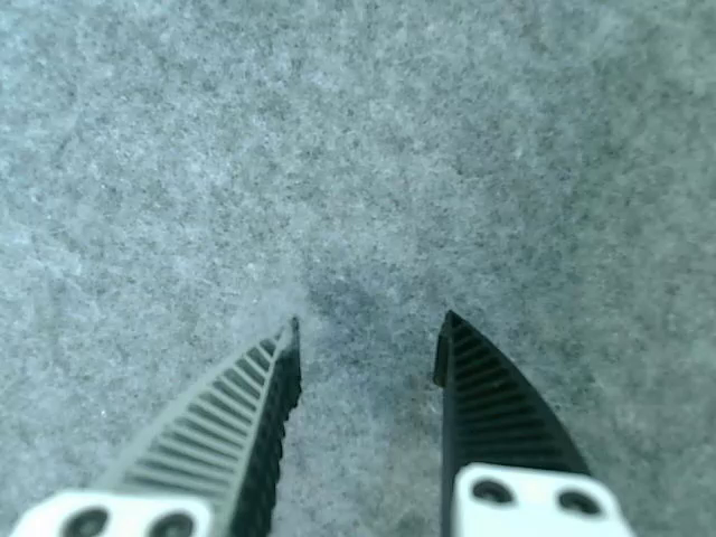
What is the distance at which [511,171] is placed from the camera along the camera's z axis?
142mm

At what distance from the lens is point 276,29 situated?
5.39 inches

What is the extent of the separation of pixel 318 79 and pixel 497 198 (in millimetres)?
60

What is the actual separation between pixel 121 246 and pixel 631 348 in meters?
0.154

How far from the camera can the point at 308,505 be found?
0.534 feet

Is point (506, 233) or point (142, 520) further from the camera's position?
point (506, 233)

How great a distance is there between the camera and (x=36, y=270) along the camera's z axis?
15.0 centimetres

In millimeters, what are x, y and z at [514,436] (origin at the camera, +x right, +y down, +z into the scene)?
(28, 29, 89)

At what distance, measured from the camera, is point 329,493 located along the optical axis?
0.162m

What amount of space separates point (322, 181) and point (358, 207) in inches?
0.49

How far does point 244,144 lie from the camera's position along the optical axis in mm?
143

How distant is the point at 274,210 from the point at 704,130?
122mm

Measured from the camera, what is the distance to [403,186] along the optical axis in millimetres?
143

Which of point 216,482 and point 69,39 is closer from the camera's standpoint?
point 216,482

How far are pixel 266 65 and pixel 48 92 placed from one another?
6.1 cm

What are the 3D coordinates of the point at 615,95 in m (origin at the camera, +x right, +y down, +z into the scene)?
(0.071, -0.048, 0.138)

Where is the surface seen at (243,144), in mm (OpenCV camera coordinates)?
(-32, -36, 143)

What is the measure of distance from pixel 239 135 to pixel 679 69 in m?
0.121

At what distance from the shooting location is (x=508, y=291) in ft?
0.486

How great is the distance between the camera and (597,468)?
15.8 cm

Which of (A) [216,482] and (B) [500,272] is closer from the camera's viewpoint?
(A) [216,482]
